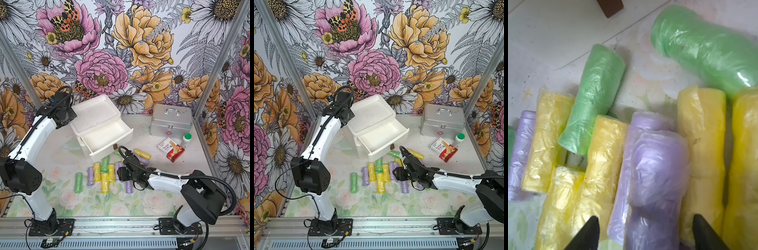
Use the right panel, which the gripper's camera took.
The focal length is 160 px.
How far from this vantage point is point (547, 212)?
0.149 m

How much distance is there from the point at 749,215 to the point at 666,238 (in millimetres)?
48

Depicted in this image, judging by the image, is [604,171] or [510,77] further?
[510,77]

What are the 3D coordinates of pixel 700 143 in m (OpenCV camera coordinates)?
(0.047, 0.012, 0.103)

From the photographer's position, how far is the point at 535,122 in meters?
0.186

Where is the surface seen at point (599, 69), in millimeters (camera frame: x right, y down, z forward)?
(-32, -51, 161)

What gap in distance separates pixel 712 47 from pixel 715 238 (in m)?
0.112

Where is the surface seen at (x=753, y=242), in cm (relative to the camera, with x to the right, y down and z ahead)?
(6.5, 5.9, 7.6)

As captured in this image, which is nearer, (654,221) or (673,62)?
(654,221)

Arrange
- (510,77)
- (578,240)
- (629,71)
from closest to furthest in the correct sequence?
1. (578,240)
2. (629,71)
3. (510,77)

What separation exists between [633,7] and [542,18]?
95 millimetres

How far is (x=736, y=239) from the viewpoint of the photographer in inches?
3.23

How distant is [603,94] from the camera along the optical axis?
16.4 centimetres

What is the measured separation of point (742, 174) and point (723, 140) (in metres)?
0.024

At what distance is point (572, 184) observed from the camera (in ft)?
0.480

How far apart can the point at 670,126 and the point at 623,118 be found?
0.217 ft

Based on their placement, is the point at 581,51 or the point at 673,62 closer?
the point at 673,62

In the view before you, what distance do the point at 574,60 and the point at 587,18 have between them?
62 mm

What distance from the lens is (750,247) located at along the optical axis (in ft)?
0.248

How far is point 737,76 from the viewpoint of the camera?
10.0 cm

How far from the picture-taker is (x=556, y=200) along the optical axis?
0.147 metres

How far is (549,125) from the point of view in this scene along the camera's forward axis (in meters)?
0.176

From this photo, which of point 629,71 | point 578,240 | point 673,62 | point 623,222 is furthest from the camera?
point 629,71
